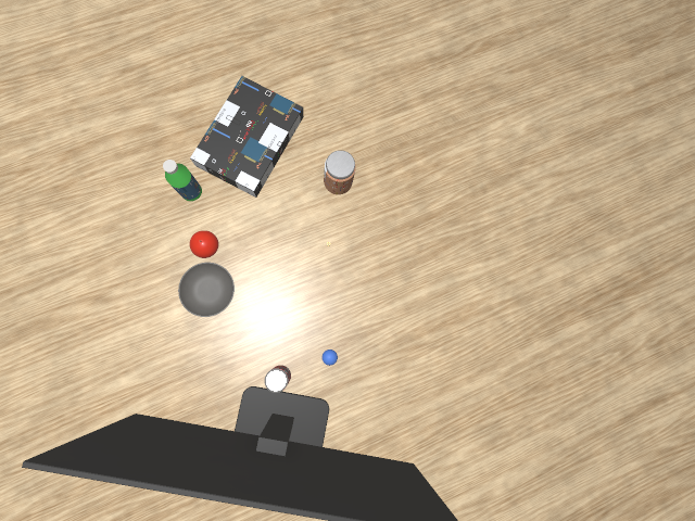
Say how far the bottle at pixel x=181, y=180 is from the box at pixel x=248, y=136. (in cm) Round it. Format: JSON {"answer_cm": 22}
Say whether the bottle at pixel x=181, y=180 is located less than 300 centimetres from the camera that shot this. Format: JSON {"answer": true}
Is the jar at pixel x=339, y=172 nearer than 80 centimetres to the camera or not? Format: JSON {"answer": false}
Which one's nearer, the can at pixel x=277, y=379 or the box at pixel x=248, y=136? Format: JSON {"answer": "can"}
Not the pixel distance, the real one: how far is pixel x=589, y=139 from the can at pixel x=277, y=379? (in cm) Round it. Format: JSON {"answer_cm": 110}
pixel x=370, y=89 vs pixel x=255, y=410, which is further away
Format: JSON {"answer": "pixel x=370, y=89"}
Give me the range from the camera to pixel x=589, y=139. (in cm) Round it. Format: JSON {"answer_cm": 131}
am i right that pixel x=207, y=441 is further from camera than pixel x=357, y=417
Format: JSON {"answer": false}
